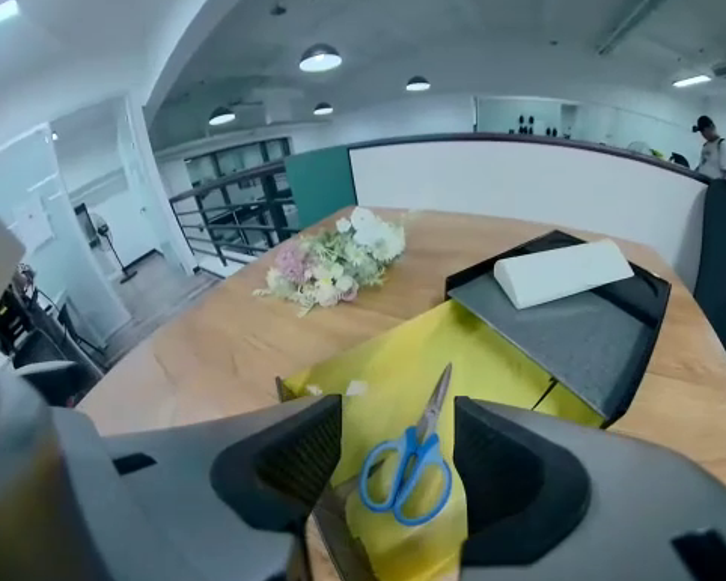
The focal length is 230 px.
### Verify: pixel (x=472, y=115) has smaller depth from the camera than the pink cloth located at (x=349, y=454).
The camera can't see the pink cloth from here.

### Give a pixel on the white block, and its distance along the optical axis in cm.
(x=561, y=271), 18 centimetres

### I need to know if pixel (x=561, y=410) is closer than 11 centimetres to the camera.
nope

